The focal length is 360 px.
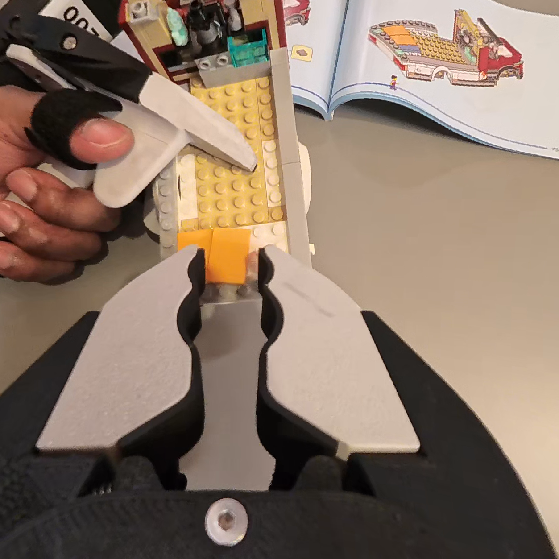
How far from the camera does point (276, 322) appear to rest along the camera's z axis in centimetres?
9.3

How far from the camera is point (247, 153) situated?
0.497ft

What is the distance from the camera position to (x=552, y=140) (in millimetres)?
279

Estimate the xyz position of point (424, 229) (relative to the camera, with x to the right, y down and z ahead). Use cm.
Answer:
(9.5, -3.4, 25.5)

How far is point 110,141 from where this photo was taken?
141 millimetres

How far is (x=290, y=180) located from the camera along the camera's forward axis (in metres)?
0.152

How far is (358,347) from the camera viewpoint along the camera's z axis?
0.285 feet

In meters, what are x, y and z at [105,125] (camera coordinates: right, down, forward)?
(-0.073, -0.065, 0.140)

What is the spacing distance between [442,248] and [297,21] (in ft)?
0.630

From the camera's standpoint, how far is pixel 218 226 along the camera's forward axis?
15.6 centimetres

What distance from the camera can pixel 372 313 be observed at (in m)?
0.098

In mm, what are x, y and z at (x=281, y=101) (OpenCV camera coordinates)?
(0, -79, 157)

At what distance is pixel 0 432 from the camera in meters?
0.060
